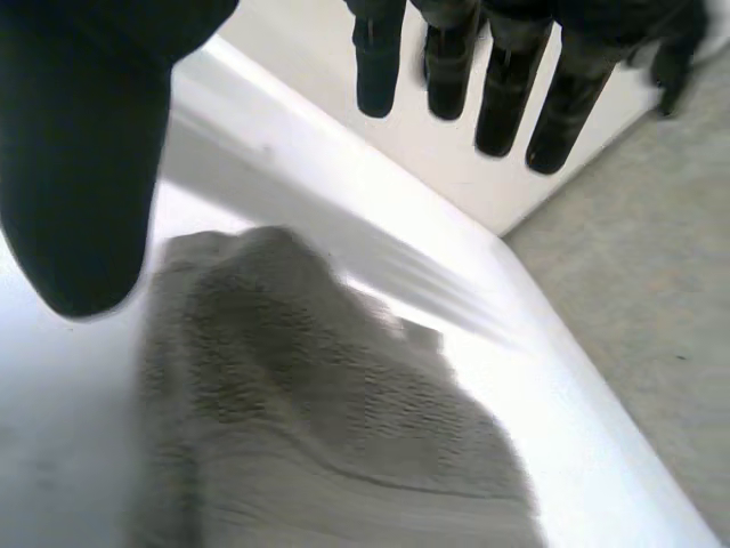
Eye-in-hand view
* **proximity winner the spot at pixel (463,277) vs the spot at pixel (560,328):** The spot at pixel (463,277)
* **more distant of the spot at pixel (335,61) / the spot at pixel (648,251):** The spot at pixel (648,251)
* **the spot at pixel (616,441) z distance from camera:** 0.487 metres
* **the spot at pixel (508,231) depth value:** 0.856 metres
